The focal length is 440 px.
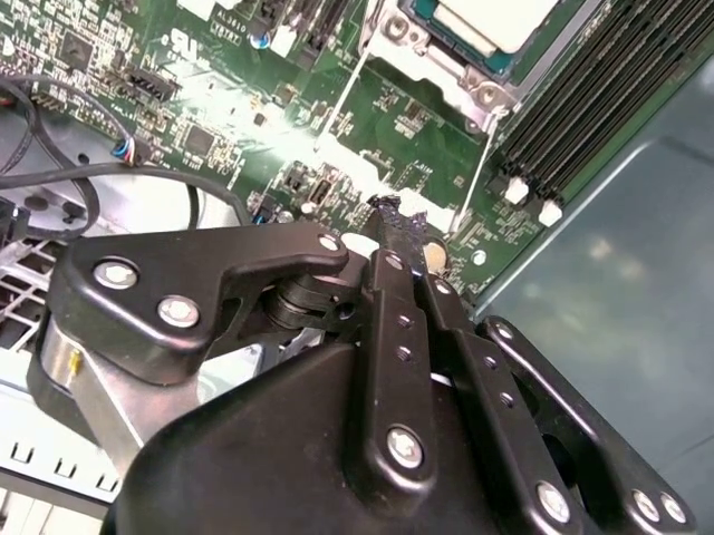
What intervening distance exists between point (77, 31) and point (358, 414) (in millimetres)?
198

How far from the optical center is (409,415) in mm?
69

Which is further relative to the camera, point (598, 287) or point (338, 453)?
point (598, 287)

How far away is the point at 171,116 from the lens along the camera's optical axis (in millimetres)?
196

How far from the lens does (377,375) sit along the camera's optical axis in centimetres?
7.4

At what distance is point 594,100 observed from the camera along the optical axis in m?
0.186

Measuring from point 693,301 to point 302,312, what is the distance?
0.124 meters

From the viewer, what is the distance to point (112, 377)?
6.8 centimetres

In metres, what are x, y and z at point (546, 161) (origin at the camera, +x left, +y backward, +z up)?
(-0.086, -0.198, 0.047)

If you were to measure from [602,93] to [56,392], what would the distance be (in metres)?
0.212

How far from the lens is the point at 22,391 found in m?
0.173

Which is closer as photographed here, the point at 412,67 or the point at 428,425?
the point at 428,425

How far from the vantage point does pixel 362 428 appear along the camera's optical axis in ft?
0.208

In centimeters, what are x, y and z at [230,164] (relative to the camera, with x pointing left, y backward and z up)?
(5.8, -20.7, 4.7)

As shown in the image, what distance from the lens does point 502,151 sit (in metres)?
0.196

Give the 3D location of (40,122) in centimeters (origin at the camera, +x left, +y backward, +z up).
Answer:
(14.4, -20.0, 6.6)

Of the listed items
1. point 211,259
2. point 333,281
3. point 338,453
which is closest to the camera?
point 338,453

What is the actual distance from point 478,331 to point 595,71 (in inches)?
5.15

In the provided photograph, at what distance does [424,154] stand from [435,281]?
90 mm

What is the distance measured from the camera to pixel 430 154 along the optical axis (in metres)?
0.202

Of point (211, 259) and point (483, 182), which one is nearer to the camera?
point (211, 259)

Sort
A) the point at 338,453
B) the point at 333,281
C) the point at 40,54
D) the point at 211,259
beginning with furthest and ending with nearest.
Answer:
the point at 40,54
the point at 333,281
the point at 211,259
the point at 338,453

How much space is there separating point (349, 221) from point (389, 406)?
0.159 m
